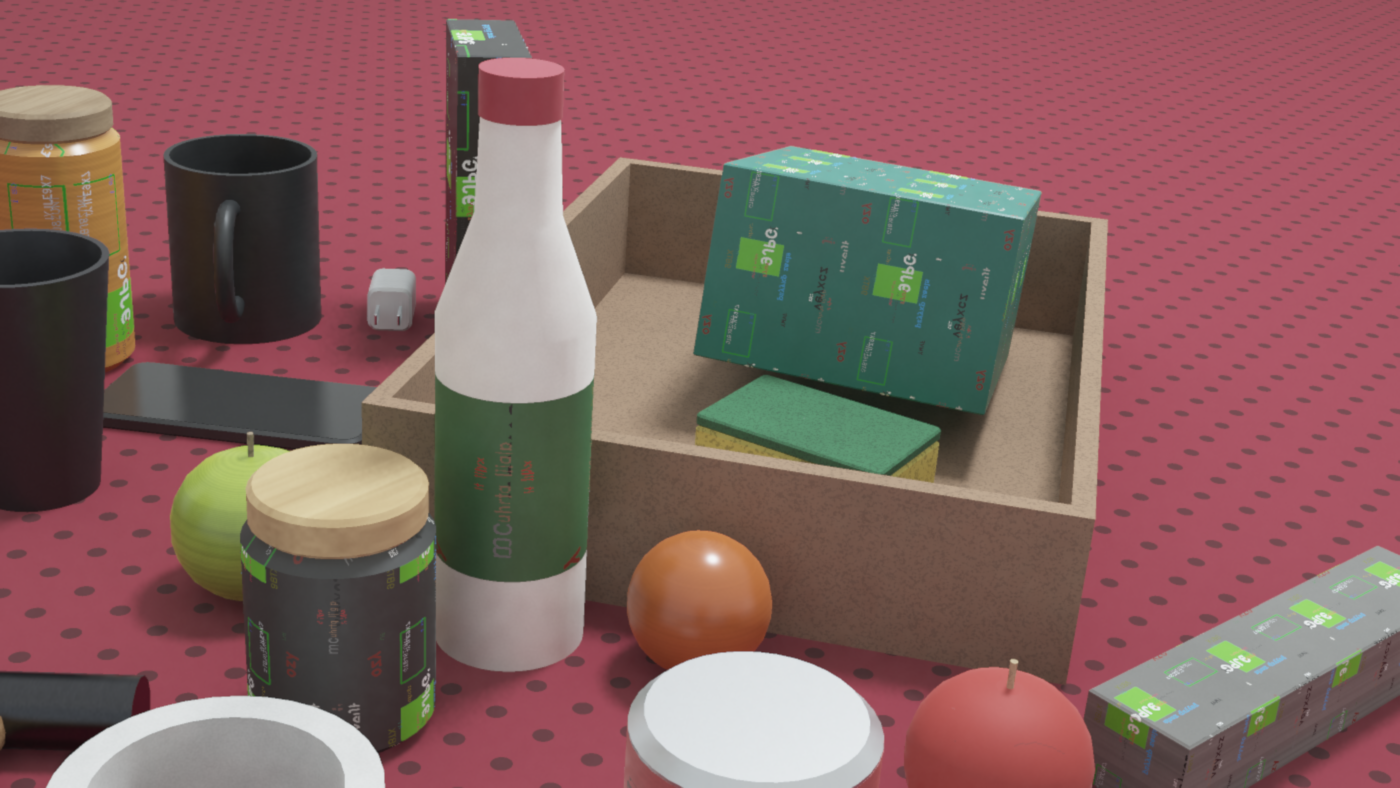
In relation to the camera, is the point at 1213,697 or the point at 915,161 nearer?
the point at 1213,697

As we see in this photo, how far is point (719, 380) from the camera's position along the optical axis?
3.077 ft

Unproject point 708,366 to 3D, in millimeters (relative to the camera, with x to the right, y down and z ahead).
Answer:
(5, -15, 955)

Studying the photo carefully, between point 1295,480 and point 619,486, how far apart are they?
381mm

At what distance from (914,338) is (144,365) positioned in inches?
15.73

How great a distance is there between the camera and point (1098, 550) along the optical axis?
0.791 metres

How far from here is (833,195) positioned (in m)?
0.831

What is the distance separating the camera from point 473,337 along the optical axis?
615mm

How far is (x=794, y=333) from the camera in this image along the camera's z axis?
0.849 metres

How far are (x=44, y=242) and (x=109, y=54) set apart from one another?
2.736 ft

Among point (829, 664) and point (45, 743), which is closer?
point (45, 743)

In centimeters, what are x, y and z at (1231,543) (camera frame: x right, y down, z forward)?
(25.0, 7.0, 80.6)

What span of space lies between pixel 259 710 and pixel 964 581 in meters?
0.278

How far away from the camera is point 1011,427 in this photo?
905mm

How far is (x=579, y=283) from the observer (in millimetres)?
628

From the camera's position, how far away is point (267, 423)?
83.9 cm

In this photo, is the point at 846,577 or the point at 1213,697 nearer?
the point at 1213,697

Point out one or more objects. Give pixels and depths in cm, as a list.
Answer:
- bottle (514, 394): 62.0 cm
- ball (698, 599): 64.1 cm
